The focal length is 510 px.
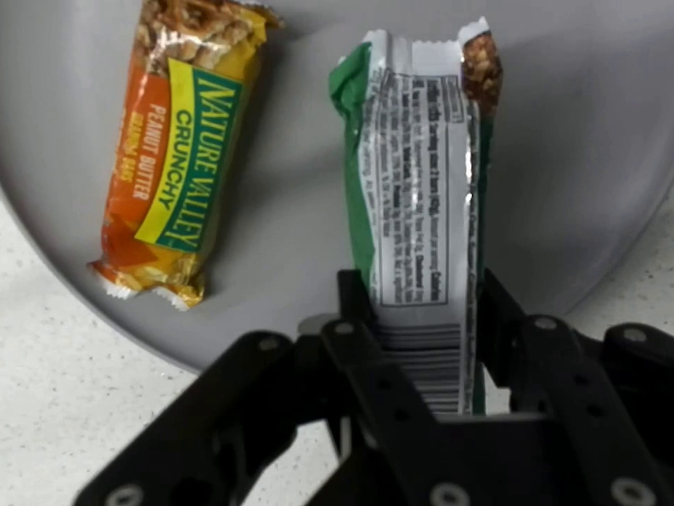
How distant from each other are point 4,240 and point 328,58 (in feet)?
0.517

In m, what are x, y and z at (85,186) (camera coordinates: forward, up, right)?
(0.202, 0.027, -0.101)

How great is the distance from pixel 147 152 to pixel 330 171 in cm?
7.1

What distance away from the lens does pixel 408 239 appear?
14.5 centimetres

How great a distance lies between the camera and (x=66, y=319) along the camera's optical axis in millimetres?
234

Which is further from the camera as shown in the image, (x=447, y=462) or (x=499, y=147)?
(x=499, y=147)

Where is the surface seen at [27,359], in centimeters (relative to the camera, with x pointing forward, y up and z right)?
(24.1, -5.1, -14.8)

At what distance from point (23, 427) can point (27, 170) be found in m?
0.143

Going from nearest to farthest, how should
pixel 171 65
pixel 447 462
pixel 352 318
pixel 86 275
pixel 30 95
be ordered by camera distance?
pixel 447 462, pixel 352 318, pixel 171 65, pixel 30 95, pixel 86 275

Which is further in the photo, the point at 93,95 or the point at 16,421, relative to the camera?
the point at 16,421

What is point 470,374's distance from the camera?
154 mm

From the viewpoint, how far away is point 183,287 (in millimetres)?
212

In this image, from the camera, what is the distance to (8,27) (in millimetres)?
175

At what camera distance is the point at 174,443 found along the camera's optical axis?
0.290 ft

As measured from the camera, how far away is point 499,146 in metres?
0.207

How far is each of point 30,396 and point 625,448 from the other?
263mm

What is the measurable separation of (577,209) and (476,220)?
9.7cm

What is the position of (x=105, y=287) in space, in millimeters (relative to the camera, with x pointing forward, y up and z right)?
(205, -14, -94)

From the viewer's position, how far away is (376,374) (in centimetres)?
10.0

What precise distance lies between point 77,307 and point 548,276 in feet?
0.695

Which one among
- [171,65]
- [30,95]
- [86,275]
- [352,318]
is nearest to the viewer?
[352,318]

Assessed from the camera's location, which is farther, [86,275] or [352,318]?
[86,275]

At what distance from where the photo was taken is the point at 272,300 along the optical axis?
23.0cm
